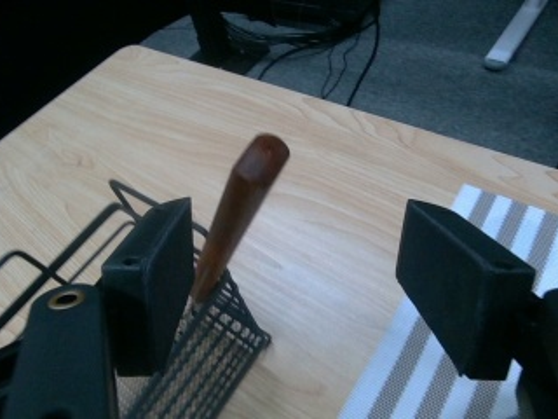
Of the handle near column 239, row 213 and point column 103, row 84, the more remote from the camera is point column 103, row 84.
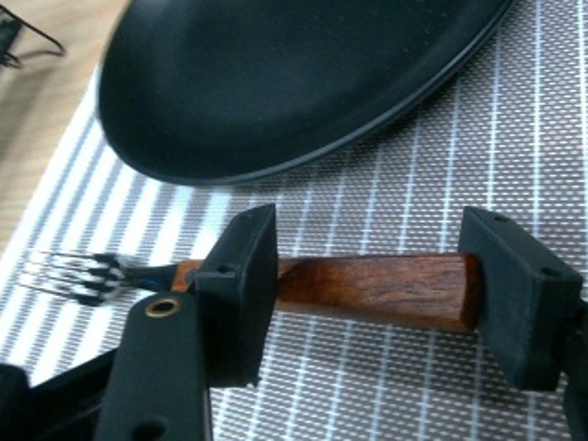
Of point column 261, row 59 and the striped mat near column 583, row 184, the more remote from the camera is point column 261, row 59.
